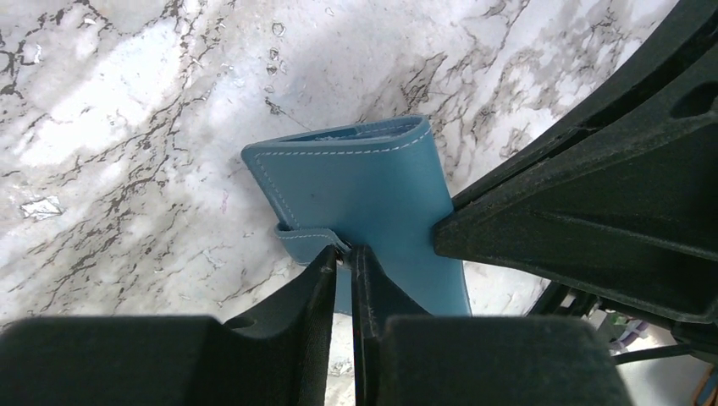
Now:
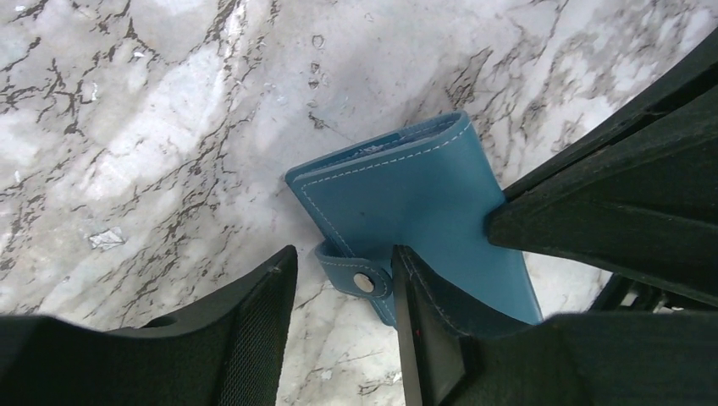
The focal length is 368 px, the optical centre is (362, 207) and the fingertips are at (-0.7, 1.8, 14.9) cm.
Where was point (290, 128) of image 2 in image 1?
[246, 110]
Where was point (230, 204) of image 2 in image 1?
[180, 182]
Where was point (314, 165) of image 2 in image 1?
[271, 144]
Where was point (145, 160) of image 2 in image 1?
[90, 129]
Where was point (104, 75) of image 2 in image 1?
[50, 38]
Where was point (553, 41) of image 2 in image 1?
[503, 52]
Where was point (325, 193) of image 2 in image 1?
[281, 170]
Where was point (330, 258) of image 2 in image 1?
[286, 232]
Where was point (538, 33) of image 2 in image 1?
[489, 44]
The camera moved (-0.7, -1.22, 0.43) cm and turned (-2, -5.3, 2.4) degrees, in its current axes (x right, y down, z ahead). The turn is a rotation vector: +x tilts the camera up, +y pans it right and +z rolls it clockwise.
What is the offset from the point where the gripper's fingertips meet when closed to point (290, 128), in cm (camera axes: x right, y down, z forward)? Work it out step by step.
Match in image 1: (246, 110)
Lens distortion: small
Without the rotation = (246, 110) rotated by (2, 5.3, -2.4) degrees = (277, 103)
Disparity in y = 103 − 128 = -25 px
Pixels from centre = 103 − 207 = -104 px
Depth = (focal length × move down − pixels from centre × move ahead) / disparity = (368 × (-1.22) − (-104) × 0.43) / (-25) = (-448.96 − (-44.72)) / (-25) = -404.24 / (-25) = 16.2 cm
Right of the camera = (x − centre x) × depth / focal length = (290 − 362) × 16.2 / 368 = -3.2 cm
Down from the camera = (y − centre y) × depth / focal length = (128 − 207) × 16.2 / 368 = -3.5 cm
From the fingertips = (right, down, depth) − fingertips = (-3.2, -3.5, 16.2) − (-0.7, 1.8, 14.9) = (-2.5, -5.3, 1.3) cm
If I closed now, would that point be between the fingertips? no
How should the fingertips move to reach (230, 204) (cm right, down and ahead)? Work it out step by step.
Match in image 1: (180, 182)
Lens distortion: small
Without the rotation = (180, 182) rotated by (2, 5.3, -2.4) degrees = (219, 177)
Disparity in y = 177 − 204 = -27 px
Pixels from centre = 177 − 207 = -30 px
Depth = (focal length × move down − pixels from centre × move ahead) / disparity = (368 × (-1.22) − (-30) × 0.43) / (-27) = (-448.96 − (-12.9)) / (-27) = -436.06 / (-27) = 16.2 cm
Right of the camera = (x − centre x) × depth / focal length = (230 − 362) × 16.2 / 368 = -5.8 cm
Down from the camera = (y − centre y) × depth / focal length = (204 − 207) × 16.2 / 368 = -0.1 cm
From the fingertips = (right, down, depth) − fingertips = (-5.8, -0.1, 16.2) − (-0.7, 1.8, 14.9) = (-5.1, -1.9, 1.3) cm
If I closed now, would that point be between the fingertips? no
